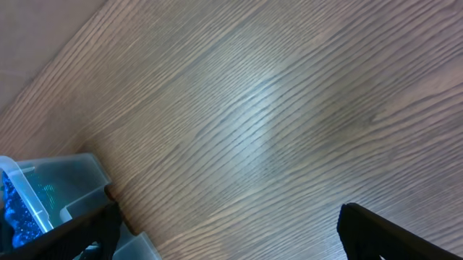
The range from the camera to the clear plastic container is 317 millimeters.
